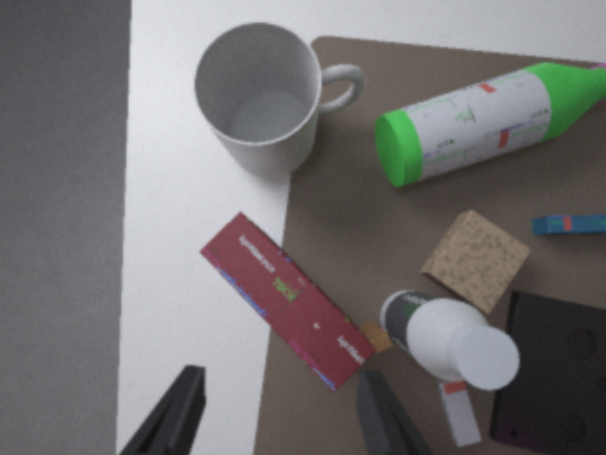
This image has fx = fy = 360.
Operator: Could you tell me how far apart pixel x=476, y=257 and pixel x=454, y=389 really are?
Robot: 4.3 inches
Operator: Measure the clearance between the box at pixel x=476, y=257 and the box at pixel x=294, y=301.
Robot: 2.9 inches
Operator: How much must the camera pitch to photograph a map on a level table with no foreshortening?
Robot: 6°
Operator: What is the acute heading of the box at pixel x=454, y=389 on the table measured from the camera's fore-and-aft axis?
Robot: 13°
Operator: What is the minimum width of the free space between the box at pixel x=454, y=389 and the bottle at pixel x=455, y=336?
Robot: 1.3 inches
